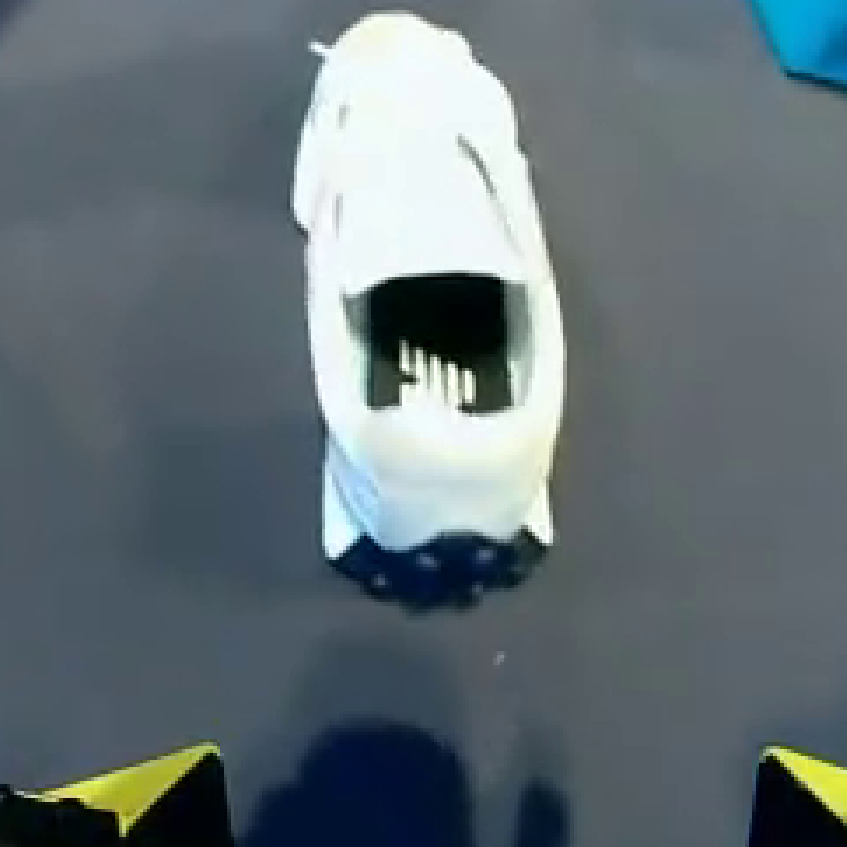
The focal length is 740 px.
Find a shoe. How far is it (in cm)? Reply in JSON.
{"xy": [432, 299], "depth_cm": 29.8}
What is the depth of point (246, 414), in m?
0.316
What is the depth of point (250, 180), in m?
0.350
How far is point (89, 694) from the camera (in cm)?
27.3
